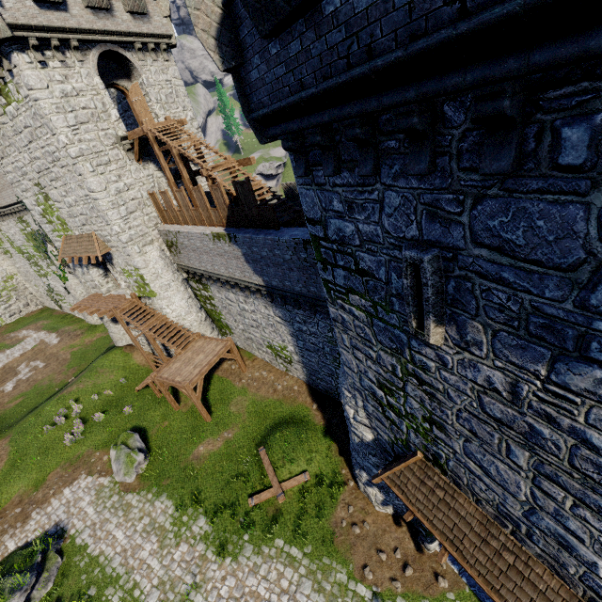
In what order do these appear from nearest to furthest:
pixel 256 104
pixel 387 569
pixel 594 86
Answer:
pixel 594 86, pixel 256 104, pixel 387 569

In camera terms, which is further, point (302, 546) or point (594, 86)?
point (302, 546)

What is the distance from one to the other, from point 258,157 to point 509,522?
78.0 meters

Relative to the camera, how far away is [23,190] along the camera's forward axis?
20.7 m

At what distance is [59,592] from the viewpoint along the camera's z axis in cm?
1288

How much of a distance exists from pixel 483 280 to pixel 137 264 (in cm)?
2026

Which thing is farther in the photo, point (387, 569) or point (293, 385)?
point (293, 385)

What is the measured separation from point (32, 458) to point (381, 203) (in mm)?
26114

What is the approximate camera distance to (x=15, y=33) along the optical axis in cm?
1352

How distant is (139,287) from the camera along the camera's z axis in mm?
20953

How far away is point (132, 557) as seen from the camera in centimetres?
1330

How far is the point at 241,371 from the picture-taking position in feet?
68.3

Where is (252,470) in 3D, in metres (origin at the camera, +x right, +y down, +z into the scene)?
(-2.43, 8.53, 15.12)

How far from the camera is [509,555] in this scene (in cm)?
630

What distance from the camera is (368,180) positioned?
5047mm

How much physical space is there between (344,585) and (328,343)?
8888 millimetres

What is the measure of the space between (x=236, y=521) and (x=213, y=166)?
661 inches

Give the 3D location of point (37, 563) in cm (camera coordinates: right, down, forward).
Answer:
(-1177, 1173, 1343)

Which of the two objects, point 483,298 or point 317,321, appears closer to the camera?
point 483,298

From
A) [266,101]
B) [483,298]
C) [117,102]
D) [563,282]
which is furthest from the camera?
[117,102]

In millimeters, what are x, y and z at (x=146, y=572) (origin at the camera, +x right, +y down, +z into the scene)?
(-6510, 11417, 12664)

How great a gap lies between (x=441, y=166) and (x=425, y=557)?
43.2 ft

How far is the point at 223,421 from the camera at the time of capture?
1811 cm
